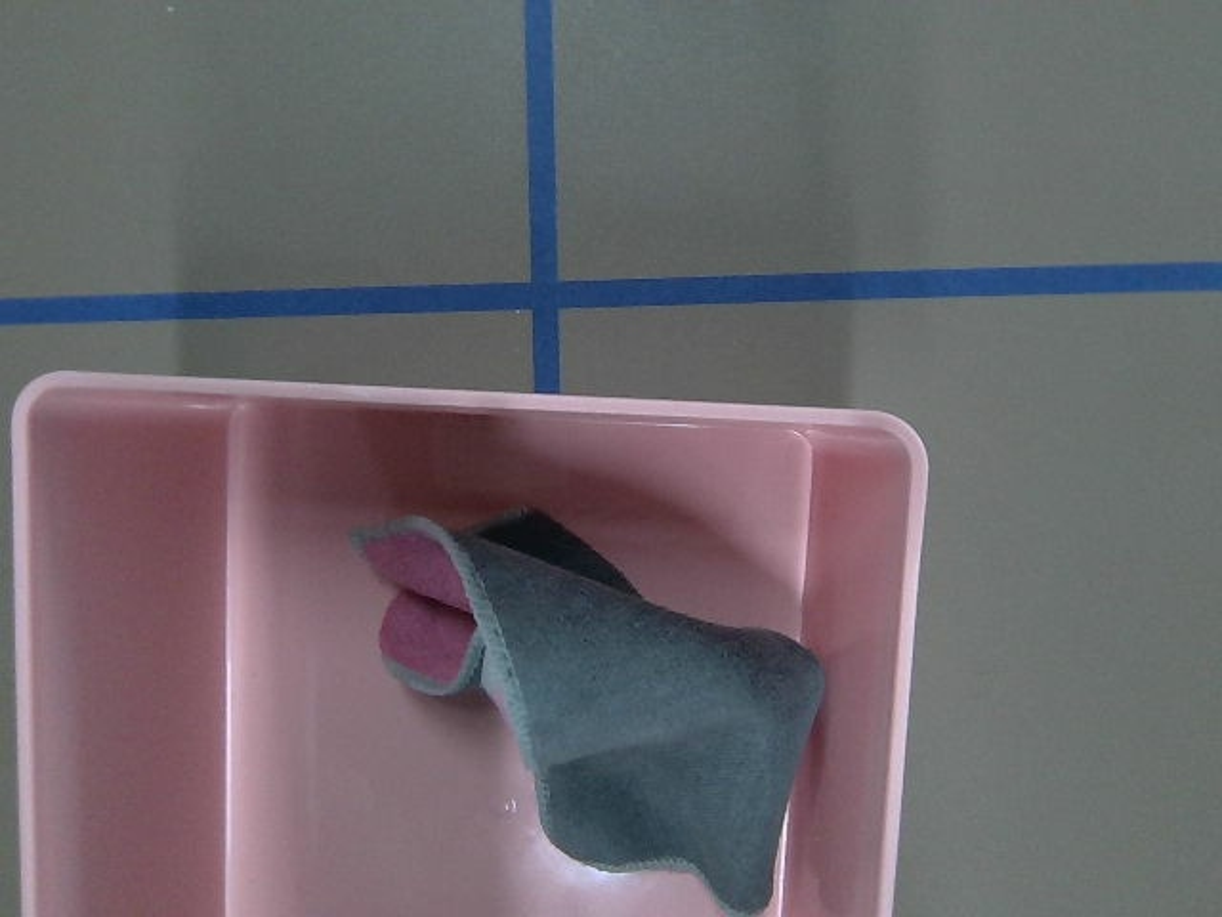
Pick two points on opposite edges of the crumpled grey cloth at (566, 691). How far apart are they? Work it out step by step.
Actual size ≈ 15.9 cm
Endpoints: (391, 603), (787, 802)
Size in the image = √((787 - 391)² + (802 - 603)²) = 443 px
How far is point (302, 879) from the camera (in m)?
0.35
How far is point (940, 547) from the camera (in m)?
0.33
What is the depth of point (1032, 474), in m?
0.33
